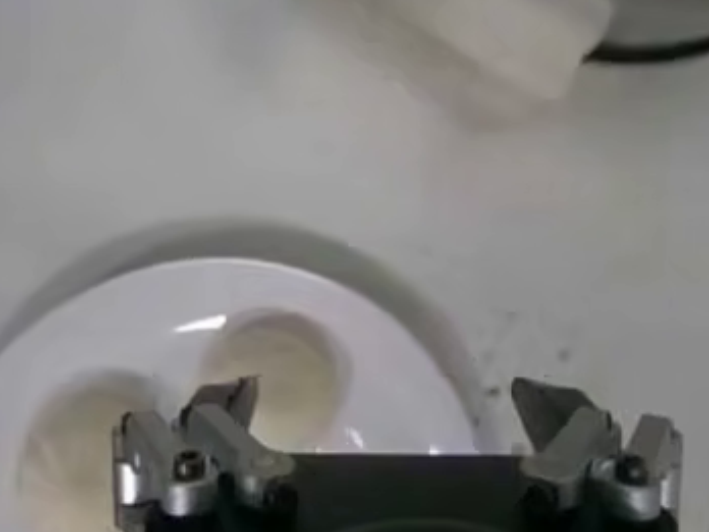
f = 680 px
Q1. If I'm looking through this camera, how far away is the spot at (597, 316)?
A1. I'd say 45 cm.

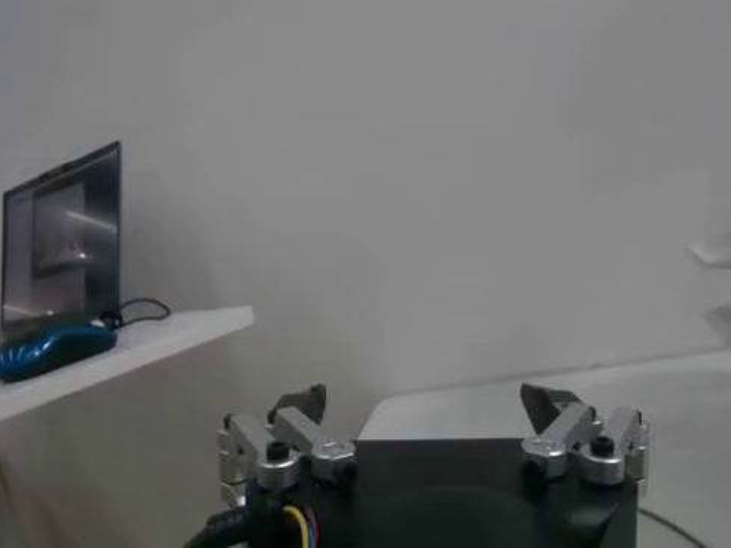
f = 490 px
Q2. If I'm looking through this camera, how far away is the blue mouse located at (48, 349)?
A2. I'd say 41 cm.

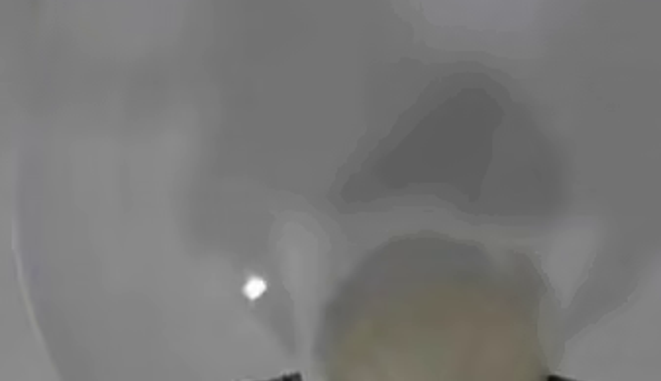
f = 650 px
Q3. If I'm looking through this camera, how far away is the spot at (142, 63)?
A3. I'd say 23 cm.

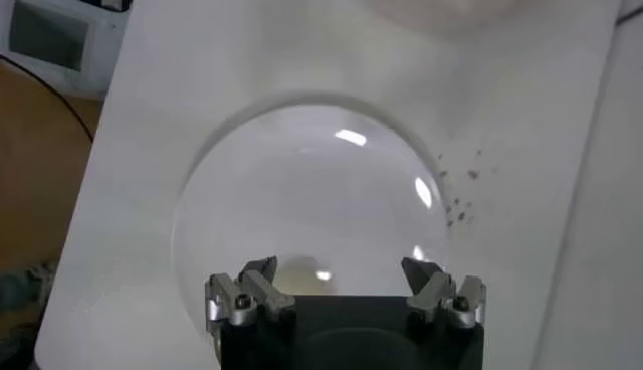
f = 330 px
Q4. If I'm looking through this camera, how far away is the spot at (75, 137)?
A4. I'd say 105 cm.

